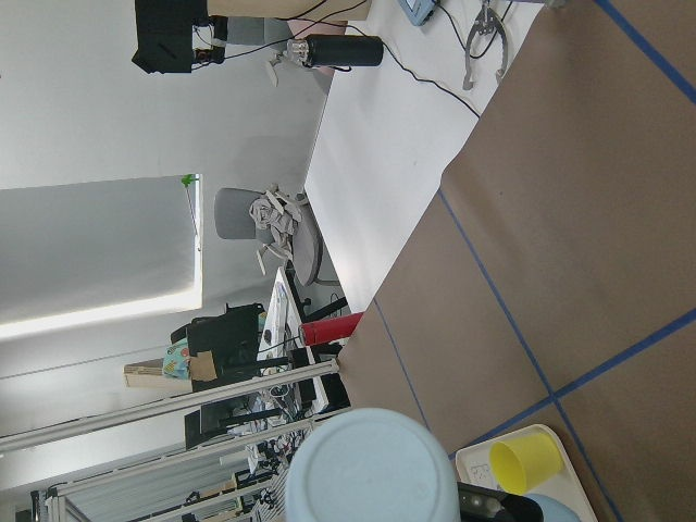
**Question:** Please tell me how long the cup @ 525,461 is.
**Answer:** roughly 3.9 in

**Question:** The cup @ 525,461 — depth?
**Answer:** roughly 26.8 in

